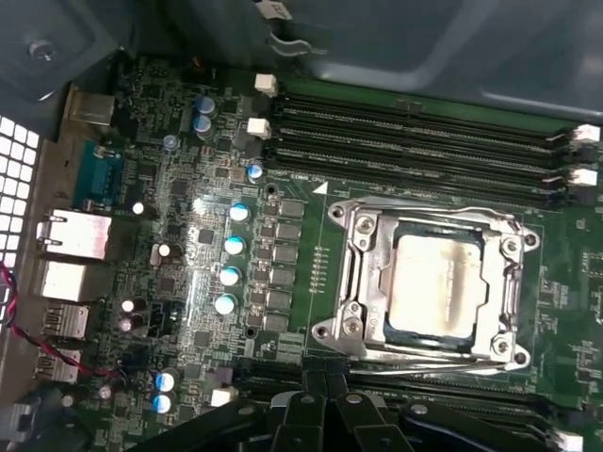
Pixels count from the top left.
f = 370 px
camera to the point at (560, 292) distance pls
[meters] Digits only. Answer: 0.180
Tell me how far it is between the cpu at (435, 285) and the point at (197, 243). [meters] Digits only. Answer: 0.112
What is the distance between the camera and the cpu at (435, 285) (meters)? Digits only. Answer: 0.169
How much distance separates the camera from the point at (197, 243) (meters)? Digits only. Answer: 0.174
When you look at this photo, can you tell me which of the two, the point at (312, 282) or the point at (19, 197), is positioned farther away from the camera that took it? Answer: point at (312, 282)
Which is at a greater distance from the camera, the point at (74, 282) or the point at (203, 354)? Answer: point at (203, 354)
